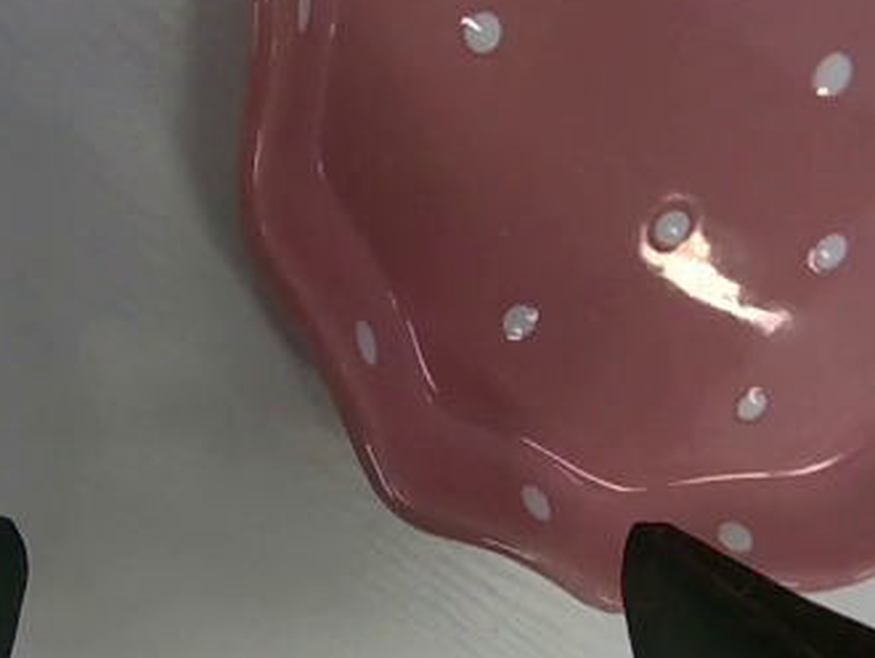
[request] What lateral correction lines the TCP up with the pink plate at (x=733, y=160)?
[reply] 2.5 in right.
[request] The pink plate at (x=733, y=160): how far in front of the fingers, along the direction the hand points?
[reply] 2.2 in.
